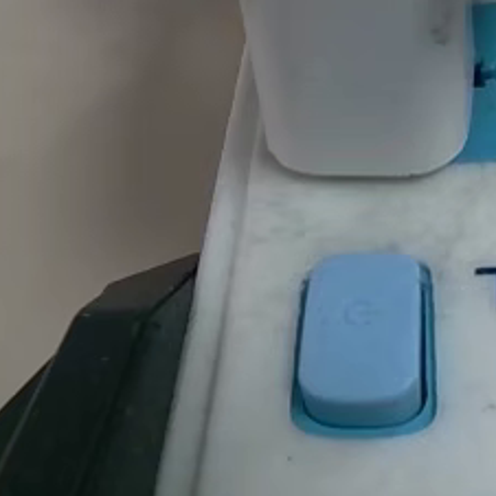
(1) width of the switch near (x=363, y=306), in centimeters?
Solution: My estimate is 1.2 centimeters.
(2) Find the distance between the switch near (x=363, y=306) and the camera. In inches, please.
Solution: I'd say 3.3 inches.
